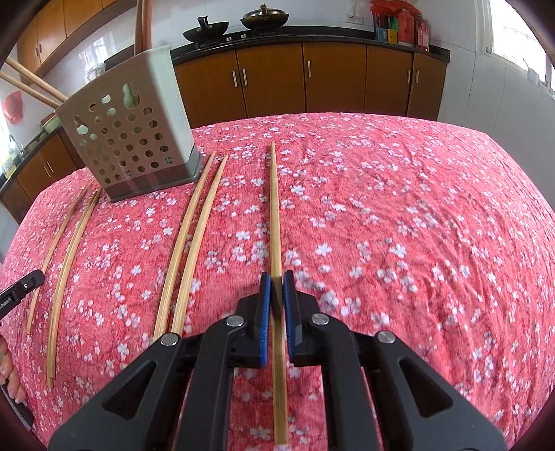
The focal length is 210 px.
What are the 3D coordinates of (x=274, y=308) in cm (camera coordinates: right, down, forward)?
(-0.1, 4.5, 11.0)

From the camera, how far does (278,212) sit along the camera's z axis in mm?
161

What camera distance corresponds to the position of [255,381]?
0.287 ft

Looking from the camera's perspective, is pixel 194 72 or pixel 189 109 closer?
pixel 194 72

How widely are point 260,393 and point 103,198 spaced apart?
0.275m

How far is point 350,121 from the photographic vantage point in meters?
0.264

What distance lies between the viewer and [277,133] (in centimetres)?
24.7

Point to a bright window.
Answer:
(513, 31)

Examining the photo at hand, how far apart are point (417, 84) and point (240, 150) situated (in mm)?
1540

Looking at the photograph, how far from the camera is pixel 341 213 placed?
0.155m

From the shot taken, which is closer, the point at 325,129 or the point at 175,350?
the point at 175,350

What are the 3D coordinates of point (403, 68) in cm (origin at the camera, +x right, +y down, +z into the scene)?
(81.2, -101.3, 91.5)

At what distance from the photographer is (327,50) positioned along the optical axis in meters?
0.870

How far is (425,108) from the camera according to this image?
113.4 cm

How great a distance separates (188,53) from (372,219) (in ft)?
4.447

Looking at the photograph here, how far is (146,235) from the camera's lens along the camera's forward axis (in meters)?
0.158

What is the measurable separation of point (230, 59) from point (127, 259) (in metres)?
1.175

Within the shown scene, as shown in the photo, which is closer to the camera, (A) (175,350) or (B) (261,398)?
(A) (175,350)
